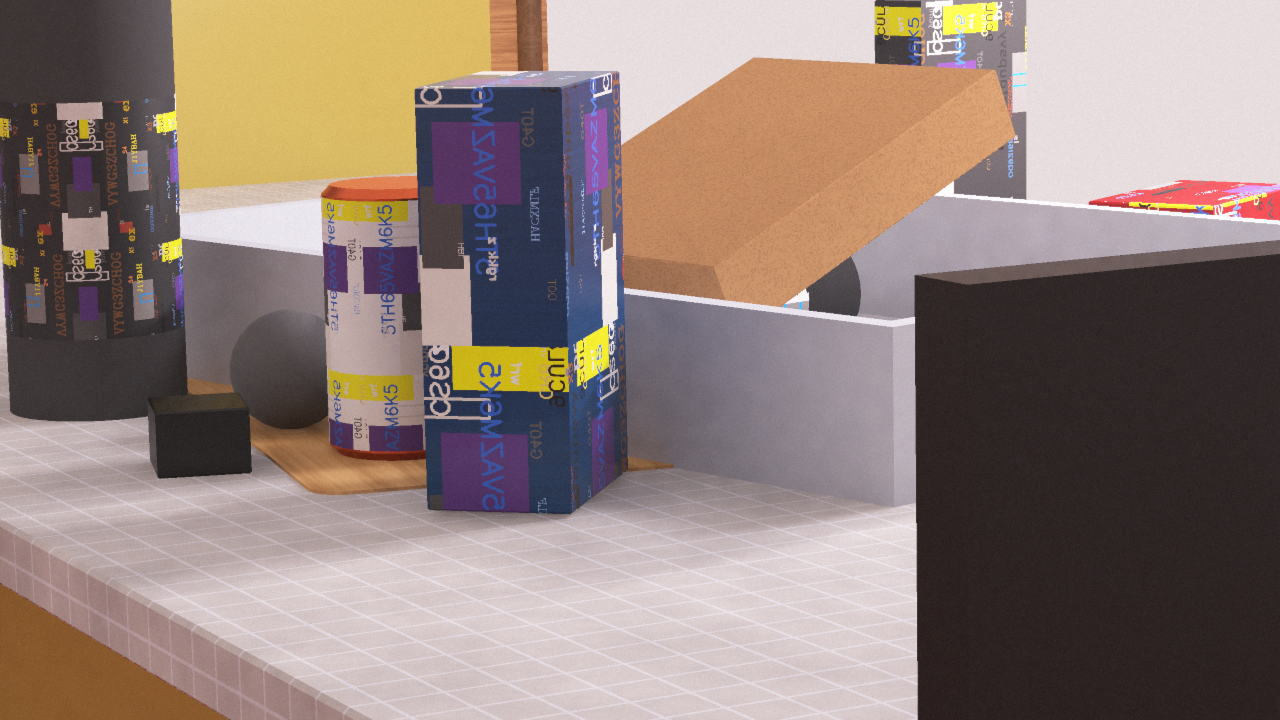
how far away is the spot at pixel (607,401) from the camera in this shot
137 cm
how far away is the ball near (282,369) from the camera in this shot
150 cm
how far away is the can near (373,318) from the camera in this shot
143 cm
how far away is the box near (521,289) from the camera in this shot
131 cm
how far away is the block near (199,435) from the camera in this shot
142 cm
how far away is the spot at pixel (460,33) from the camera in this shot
279 cm
